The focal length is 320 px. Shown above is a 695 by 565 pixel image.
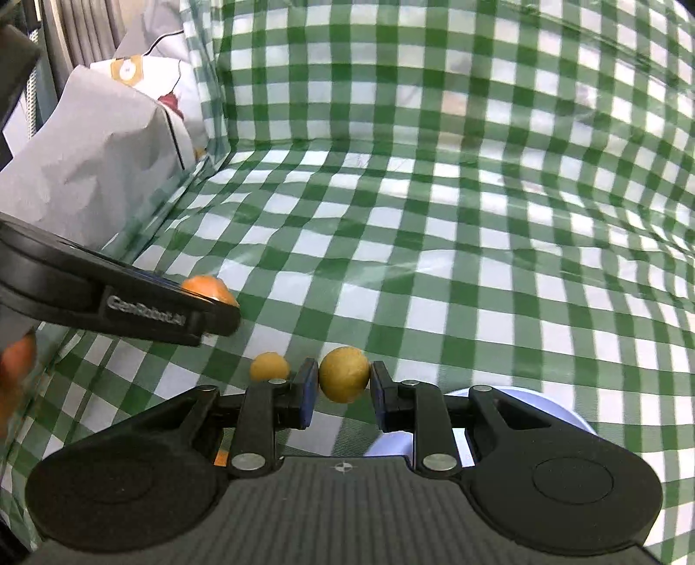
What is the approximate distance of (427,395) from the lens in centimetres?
8.6

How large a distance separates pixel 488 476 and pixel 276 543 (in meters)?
0.039

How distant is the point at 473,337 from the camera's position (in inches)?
8.77

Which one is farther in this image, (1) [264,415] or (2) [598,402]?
(2) [598,402]

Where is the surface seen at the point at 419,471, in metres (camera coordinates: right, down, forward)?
(0.014, 0.036, 0.054)

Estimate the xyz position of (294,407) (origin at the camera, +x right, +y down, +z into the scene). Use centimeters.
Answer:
(-1.6, 3.5, 8.7)

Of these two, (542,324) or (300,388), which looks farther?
(542,324)

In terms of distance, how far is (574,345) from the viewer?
0.210 m

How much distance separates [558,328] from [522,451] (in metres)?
0.216

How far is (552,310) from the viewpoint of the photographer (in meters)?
0.233

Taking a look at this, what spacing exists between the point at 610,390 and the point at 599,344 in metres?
0.042

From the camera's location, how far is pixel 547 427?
6.4 cm

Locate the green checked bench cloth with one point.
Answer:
(434, 261)

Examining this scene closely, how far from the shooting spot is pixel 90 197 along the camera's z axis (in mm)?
236

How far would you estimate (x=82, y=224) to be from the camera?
231 mm

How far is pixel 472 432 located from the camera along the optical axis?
80 millimetres

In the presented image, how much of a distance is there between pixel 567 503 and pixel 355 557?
37 mm

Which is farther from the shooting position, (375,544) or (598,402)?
(598,402)

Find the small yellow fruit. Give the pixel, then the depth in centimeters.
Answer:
[344,379], 12.3 centimeters
